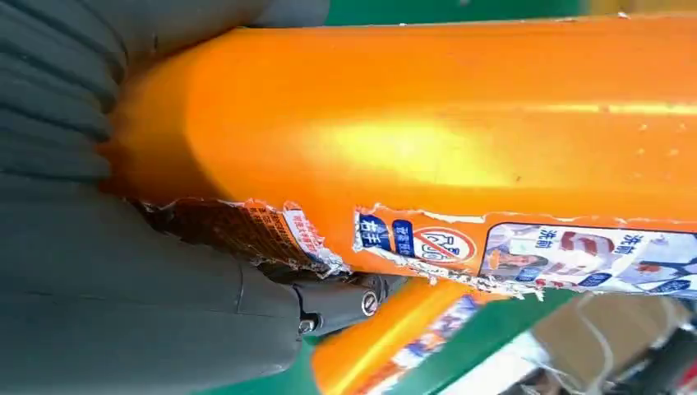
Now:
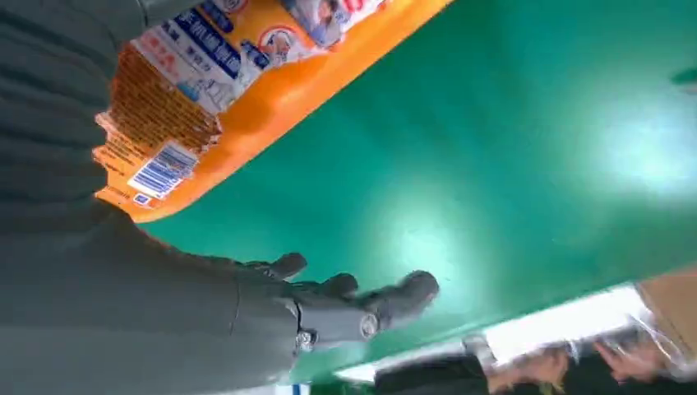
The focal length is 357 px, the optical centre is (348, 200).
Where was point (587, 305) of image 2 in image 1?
[500, 361]
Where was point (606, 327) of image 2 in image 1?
[521, 376]
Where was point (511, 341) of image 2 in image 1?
out of view
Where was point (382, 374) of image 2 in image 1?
out of view
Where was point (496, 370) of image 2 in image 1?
out of view
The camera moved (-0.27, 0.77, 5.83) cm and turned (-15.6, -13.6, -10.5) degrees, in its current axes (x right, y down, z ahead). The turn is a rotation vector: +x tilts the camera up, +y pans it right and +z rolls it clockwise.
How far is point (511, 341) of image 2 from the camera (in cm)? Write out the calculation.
Same point in image 1: out of view, so can't triangulate
Depth ≈ 65.8 cm
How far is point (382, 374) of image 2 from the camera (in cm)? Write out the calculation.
Same point in image 1: out of view, so can't triangulate
Depth ≈ 80.3 cm
